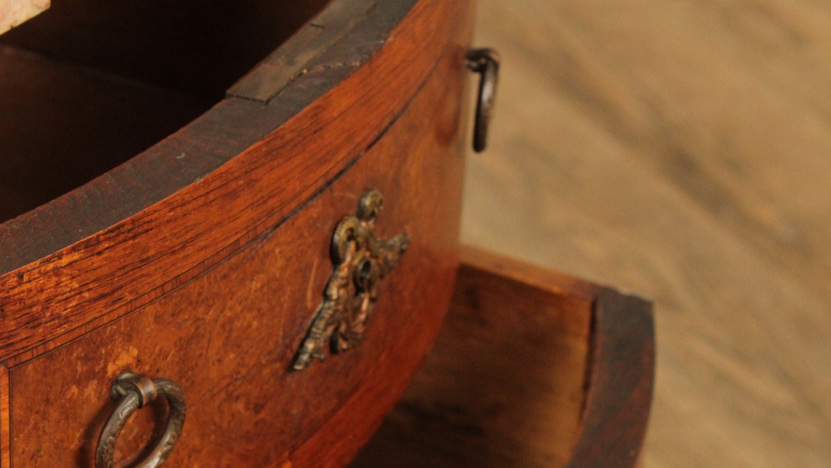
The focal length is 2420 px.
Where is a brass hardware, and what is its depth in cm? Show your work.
Location: (351, 282)
Edges: (298, 371), (382, 195)
Size in pixels = √((382 - 298)² + (371 - 195)²) = 195 px
Real size ≈ 7.2 cm
Depth = focal length × real size / size in pixels = 2420 × 7.2 / 195 = 89.4 cm
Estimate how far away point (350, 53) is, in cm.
86.7
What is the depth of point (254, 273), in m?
0.84
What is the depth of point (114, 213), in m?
0.79
